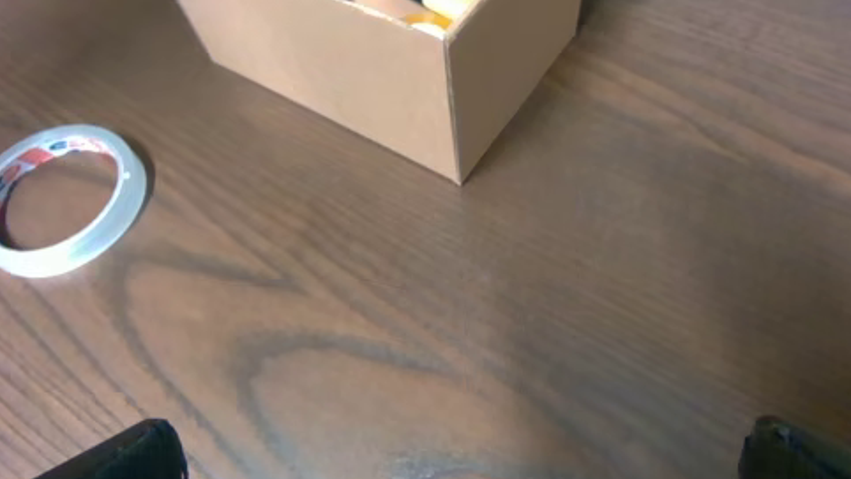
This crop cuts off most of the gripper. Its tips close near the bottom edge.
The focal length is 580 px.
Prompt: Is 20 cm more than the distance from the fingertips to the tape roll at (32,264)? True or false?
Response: False

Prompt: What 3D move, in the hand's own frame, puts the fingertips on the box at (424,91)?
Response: 1.6 cm left, 3.1 cm up, 19.3 cm forward

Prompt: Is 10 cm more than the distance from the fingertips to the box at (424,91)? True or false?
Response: False

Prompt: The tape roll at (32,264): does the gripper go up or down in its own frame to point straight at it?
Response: Down

